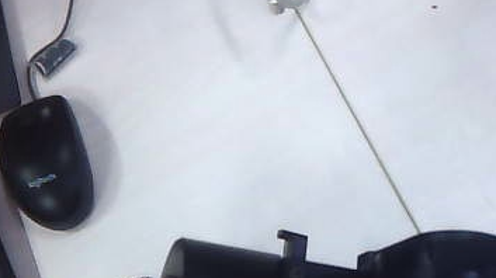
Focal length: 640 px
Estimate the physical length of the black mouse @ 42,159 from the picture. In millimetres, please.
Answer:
About 105 mm
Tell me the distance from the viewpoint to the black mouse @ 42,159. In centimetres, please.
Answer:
About 47.1 cm
